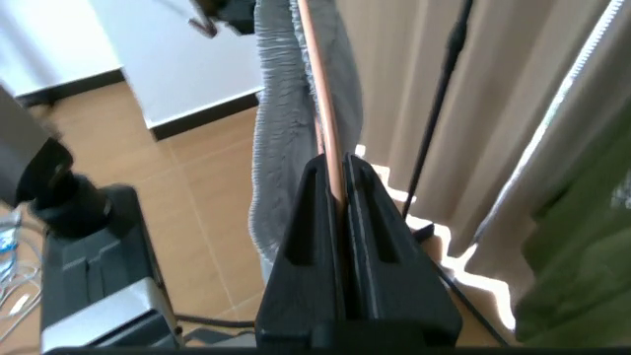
Give me the depth of the surface at (382, 92). Tell me briefly. Answer: The depth is 1066 mm.
how far away is the surface at (47, 89) from the camera in this shot
Tell me briefly. Answer: Approximately 2130 mm.
How far from the surface at (382, 92) is the surface at (536, 118)? Tell me briefly. Answer: Estimated: 499 mm.
quick q: the surface at (182, 151) under 1200 mm from the cam? Answer: no
The surface at (536, 118) is how far from the camera? Tell me briefly. Answer: Close to 659 mm.
Who's farther from the camera here, the surface at (141, 318) or the surface at (179, 70)? Tell me briefly. Answer: The surface at (179, 70) is further away.
How far away from the viewer does the surface at (65, 310) sit? Tell me briefly. Answer: The surface at (65, 310) sits about 394 mm away.
